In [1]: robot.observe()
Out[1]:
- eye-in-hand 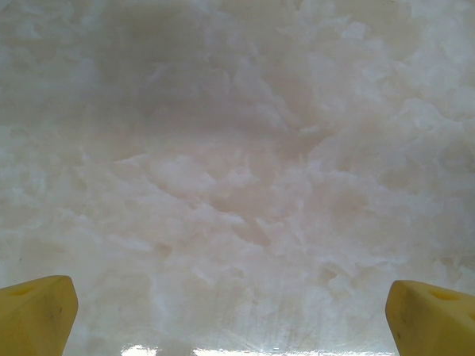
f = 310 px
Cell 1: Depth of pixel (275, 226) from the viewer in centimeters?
23 cm
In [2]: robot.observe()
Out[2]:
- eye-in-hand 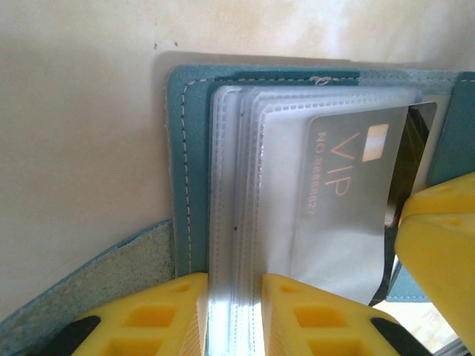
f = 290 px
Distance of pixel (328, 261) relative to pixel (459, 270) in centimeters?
4 cm
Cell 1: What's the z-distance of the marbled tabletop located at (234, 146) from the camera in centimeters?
22 cm
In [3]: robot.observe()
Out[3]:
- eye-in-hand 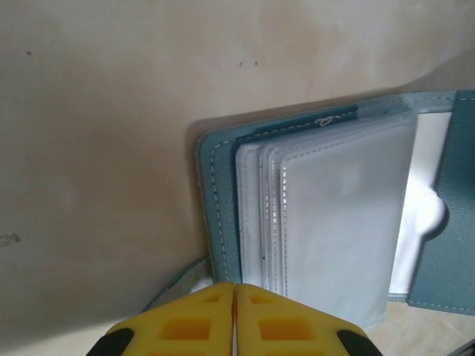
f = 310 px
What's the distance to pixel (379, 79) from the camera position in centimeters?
11 cm
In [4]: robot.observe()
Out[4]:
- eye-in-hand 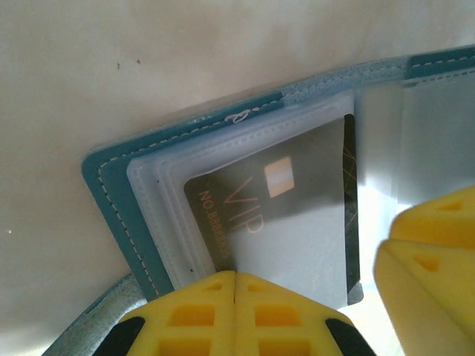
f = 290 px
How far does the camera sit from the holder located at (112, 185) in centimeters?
7 cm
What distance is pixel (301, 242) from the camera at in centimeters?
10 cm
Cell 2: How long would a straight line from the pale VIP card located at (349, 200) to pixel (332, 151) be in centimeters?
2 cm
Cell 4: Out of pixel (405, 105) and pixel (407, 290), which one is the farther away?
pixel (405, 105)
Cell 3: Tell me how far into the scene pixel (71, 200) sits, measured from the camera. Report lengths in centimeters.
8 cm
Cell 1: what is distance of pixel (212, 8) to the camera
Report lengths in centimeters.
23 cm
